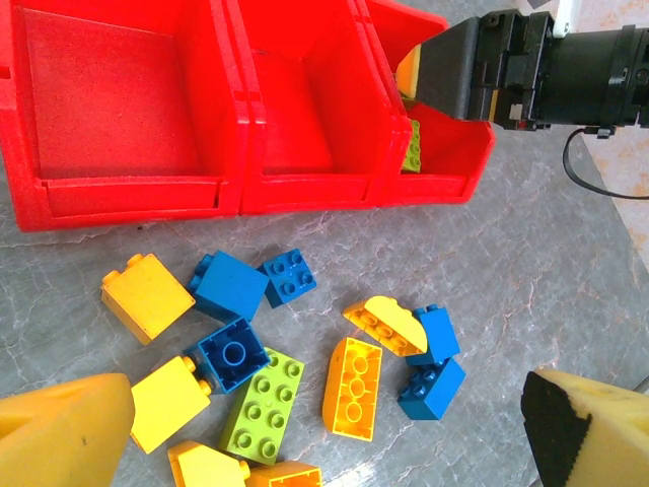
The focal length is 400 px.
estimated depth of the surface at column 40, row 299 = 22.1 cm
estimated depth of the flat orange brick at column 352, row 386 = 28.2 cm
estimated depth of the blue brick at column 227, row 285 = 24.5 cm
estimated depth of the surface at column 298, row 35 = 35.4 cm
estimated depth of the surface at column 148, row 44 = 30.7 cm
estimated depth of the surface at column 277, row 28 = 34.3 cm
